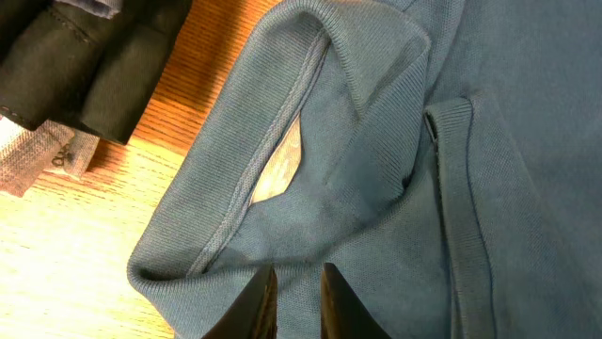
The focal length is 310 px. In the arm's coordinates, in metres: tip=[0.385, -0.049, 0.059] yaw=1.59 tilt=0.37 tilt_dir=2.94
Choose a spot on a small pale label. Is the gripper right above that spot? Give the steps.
Small pale label: at (280, 168)
Where the gripper would land: (288, 222)
Gap right in the image: about -0.004 m
Gap up in the image: about 0.029 m
Image right, in the arm's axes = (cos(yaw), sin(yaw)) = (cos(1.59), sin(1.59)) = (-0.019, 1.000)
Image up, in the arm's axes = (-sin(yaw), cos(yaw)) = (-1.000, -0.019)
Move = gap right * image right + gap up * image up = -0.004 * (-0.019, 1.000) + 0.029 * (-1.000, -0.019) = (-0.029, -0.005) m
Target = tip + move = (0.385, -0.049) + (-0.029, -0.005) = (0.356, -0.054) m
Distance to move = sqrt((-0.029)^2 + (-0.005)^2) = 0.029 m
Lined up (within 0.02 m)? 0.029 >= 0.02, so no
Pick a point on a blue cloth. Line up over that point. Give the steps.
Blue cloth: at (442, 197)
Where the gripper would land: (288, 222)
Gap right in the image: about 0.075 m
Gap up in the image: about 0.016 m
Image right, in the arm's axes = (cos(yaw), sin(yaw)) = (cos(1.59), sin(1.59)) = (-0.019, 1.000)
Image up, in the arm's axes = (-sin(yaw), cos(yaw)) = (-1.000, -0.019)
Move = gap right * image right + gap up * image up = 0.075 * (-0.019, 1.000) + 0.016 * (-1.000, -0.019) = (-0.017, 0.075) m
Target = tip + move = (0.385, -0.049) + (-0.017, 0.075) = (0.368, 0.026) m
Distance to move = sqrt((-0.017)^2 + 0.075^2) = 0.077 m
Lined up already (within 0.02 m)? 0.077 >= 0.02, so no
